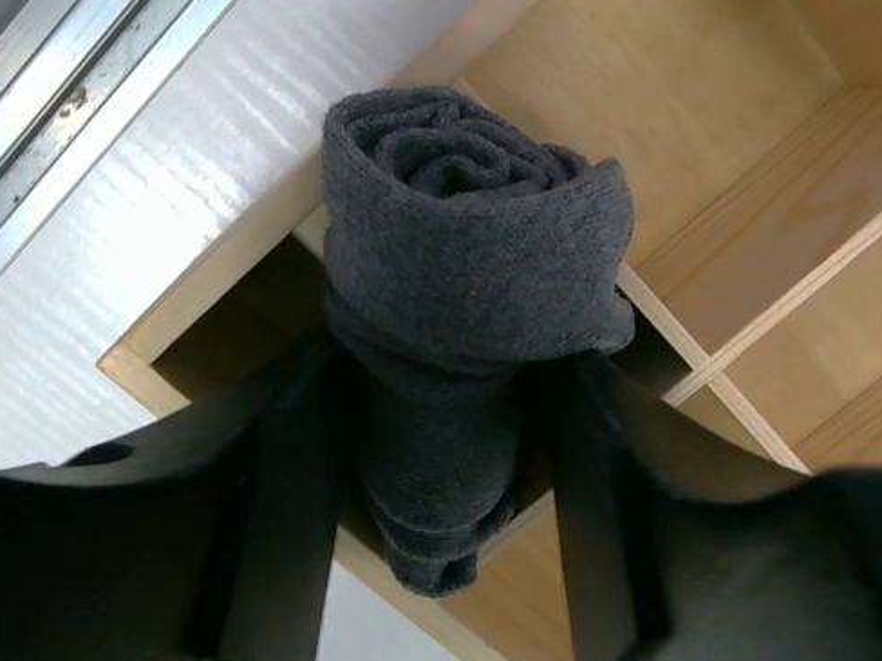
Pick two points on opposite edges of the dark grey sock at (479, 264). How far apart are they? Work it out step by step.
Real span ≈ 8.3 cm
Edges: (475, 104), (486, 541)
Span in pixels = √((486 - 475)² + (541 - 104)²) = 437 px
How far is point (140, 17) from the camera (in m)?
0.17
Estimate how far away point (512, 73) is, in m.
0.17
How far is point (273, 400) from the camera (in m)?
0.10
